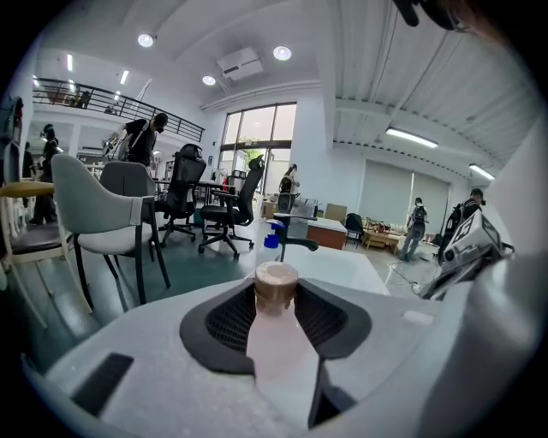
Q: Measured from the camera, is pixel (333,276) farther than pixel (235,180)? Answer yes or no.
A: no
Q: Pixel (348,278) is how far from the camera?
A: 0.39 m
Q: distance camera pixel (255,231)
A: 2.31 m
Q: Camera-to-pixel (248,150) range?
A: 5.07 m
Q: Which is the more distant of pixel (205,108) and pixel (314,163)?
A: pixel (205,108)
